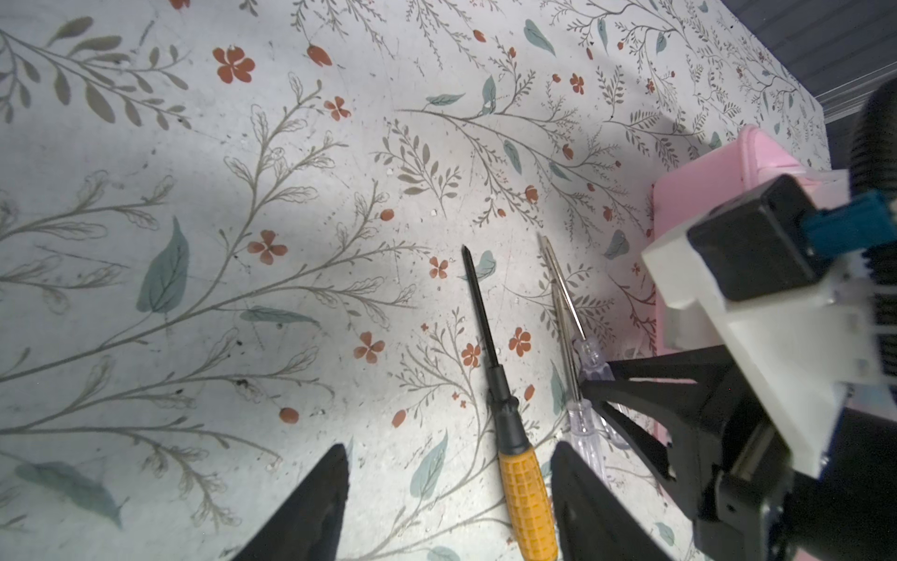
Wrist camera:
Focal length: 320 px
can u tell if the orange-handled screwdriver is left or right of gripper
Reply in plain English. Right, that's it.
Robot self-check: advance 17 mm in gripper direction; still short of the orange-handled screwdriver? yes
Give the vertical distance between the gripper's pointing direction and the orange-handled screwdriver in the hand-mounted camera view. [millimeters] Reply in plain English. Around 67 mm down, I think.
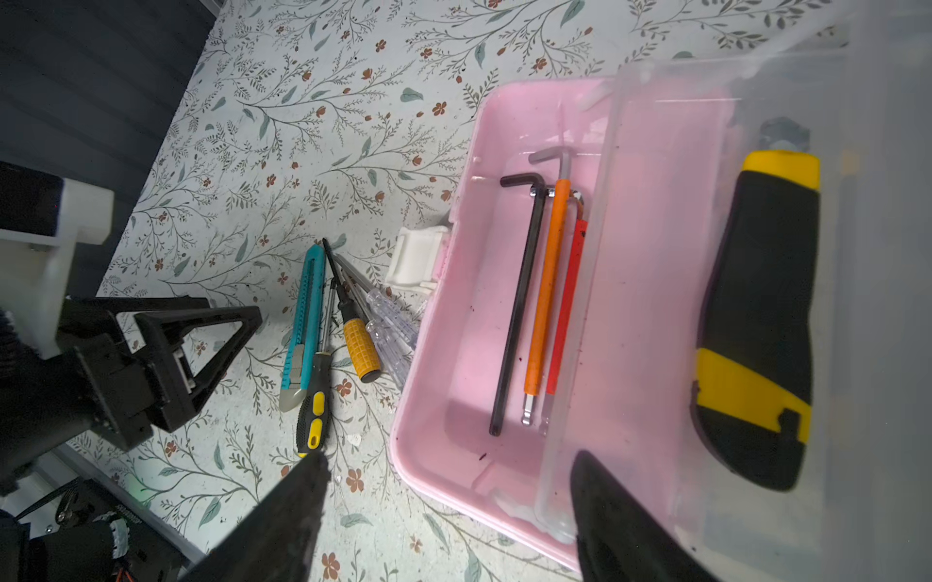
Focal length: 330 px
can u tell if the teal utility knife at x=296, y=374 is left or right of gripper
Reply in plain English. Left, that's it.
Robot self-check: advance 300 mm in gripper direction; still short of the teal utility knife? no
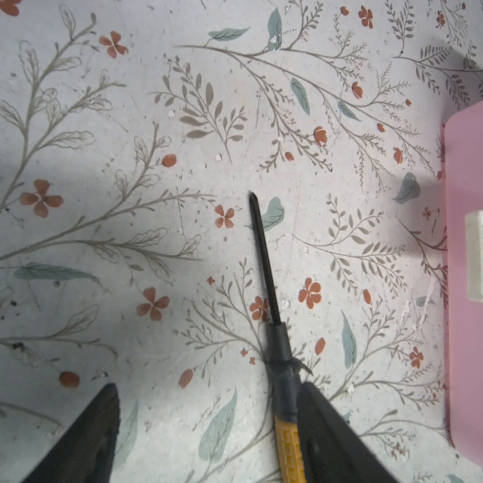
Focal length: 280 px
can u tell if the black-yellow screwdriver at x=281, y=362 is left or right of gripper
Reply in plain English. Right, that's it.
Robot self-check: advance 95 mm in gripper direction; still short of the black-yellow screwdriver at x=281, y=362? no
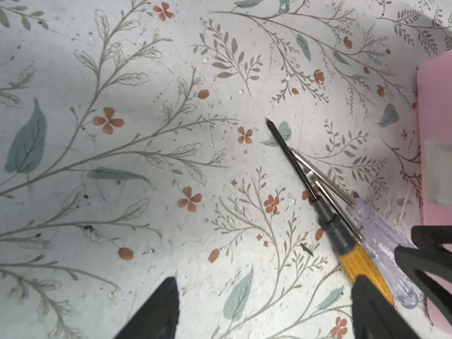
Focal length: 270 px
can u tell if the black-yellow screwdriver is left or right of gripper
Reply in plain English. Right, that's it.
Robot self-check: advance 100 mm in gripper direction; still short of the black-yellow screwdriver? no
